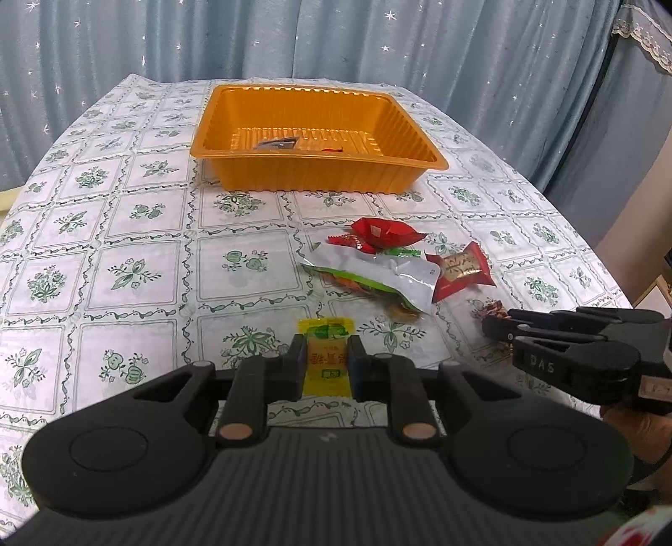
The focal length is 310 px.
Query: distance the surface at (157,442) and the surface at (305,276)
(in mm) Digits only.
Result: 211
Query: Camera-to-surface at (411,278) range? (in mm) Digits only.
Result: 245
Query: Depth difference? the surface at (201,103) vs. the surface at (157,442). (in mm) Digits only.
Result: 444
